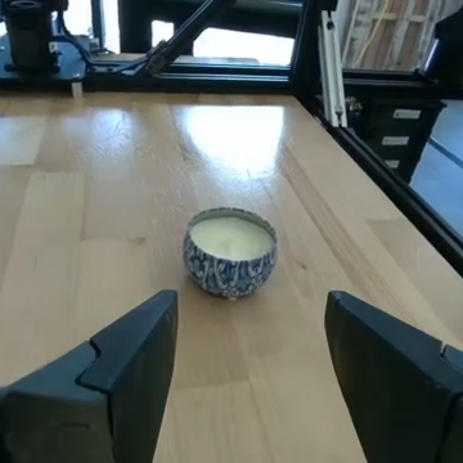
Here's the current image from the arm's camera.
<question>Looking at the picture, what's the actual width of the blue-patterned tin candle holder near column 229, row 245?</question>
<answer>5.8 centimetres</answer>
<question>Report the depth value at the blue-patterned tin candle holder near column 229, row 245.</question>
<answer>27.1 centimetres</answer>
